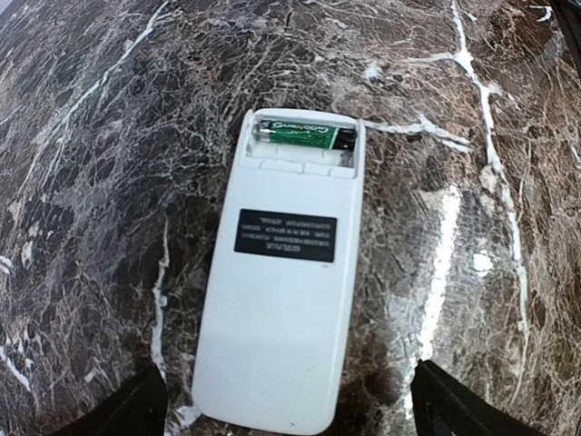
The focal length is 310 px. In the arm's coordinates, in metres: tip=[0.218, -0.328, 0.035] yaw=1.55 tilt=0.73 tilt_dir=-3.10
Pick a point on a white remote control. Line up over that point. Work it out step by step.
White remote control: at (280, 299)
Going straight down, the gripper lands at: (291, 380)
Error right in the picture ≈ -0.004 m
Error up in the picture ≈ 0.029 m
Picture right, in the arm's axes = (cos(yaw), sin(yaw)) = (cos(1.55), sin(1.55)) = (0.021, 1.000)
Picture up, in the arm's axes = (-sin(yaw), cos(yaw)) = (-1.000, 0.021)
Move = error right · picture right + error up · picture up = -0.004 · (0.021, 1.000) + 0.029 · (-1.000, 0.021) = (-0.029, -0.003) m
Goal = tip + move = (0.218, -0.328) + (-0.029, -0.003) = (0.189, -0.331) m
Length of the move = √((-0.029)² + (-0.003)²) = 0.029 m
Already lined up (within 0.02 m)? 0.029 ≥ 0.02, so no
